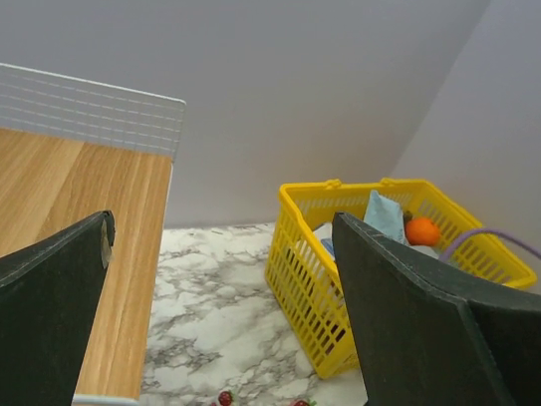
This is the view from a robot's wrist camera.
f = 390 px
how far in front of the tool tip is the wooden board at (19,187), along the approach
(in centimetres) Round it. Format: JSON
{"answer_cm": 13}

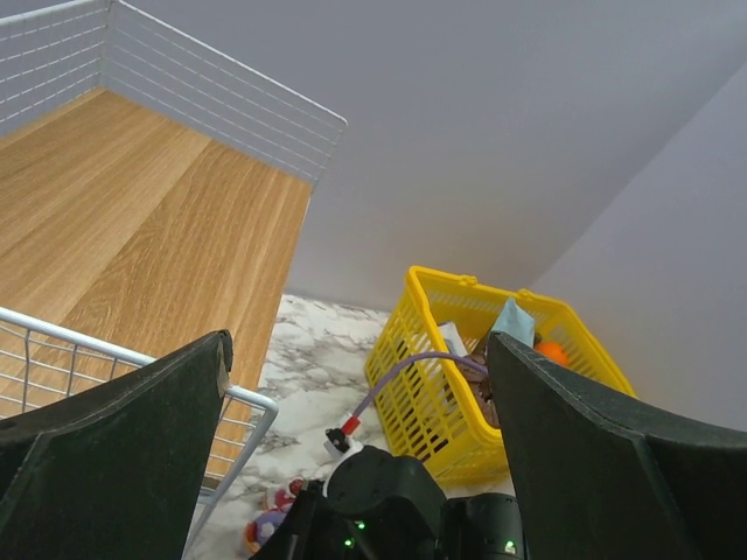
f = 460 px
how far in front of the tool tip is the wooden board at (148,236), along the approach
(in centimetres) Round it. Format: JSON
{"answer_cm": 12}

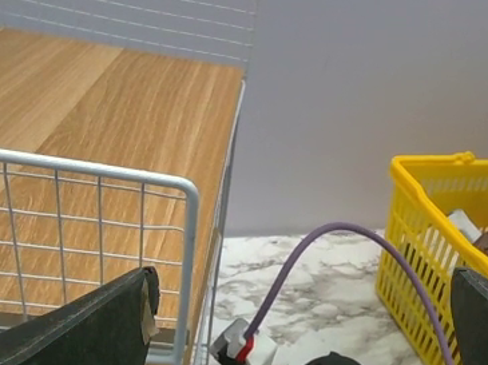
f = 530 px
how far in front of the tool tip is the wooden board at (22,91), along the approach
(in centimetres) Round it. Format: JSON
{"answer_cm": 18}

